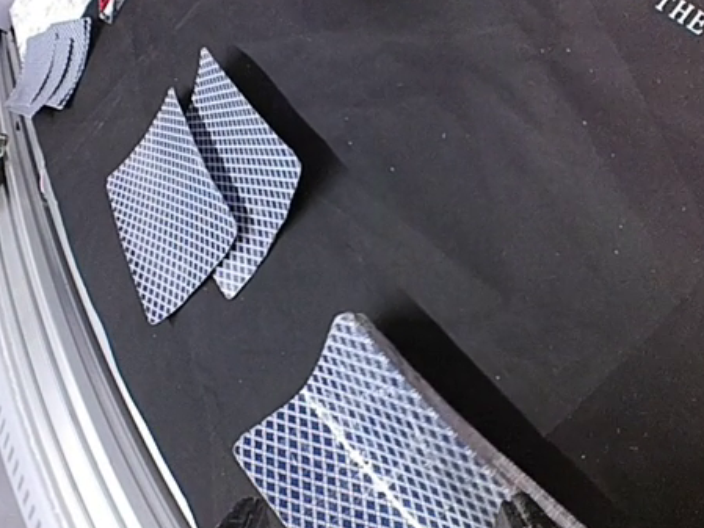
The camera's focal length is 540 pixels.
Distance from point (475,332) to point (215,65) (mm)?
141 millimetres
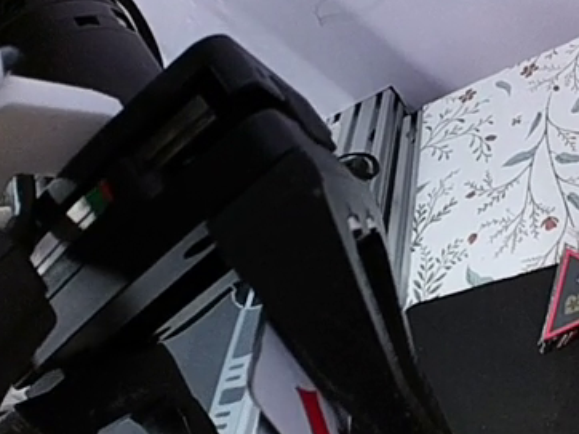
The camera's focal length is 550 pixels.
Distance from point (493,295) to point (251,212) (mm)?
264 millimetres
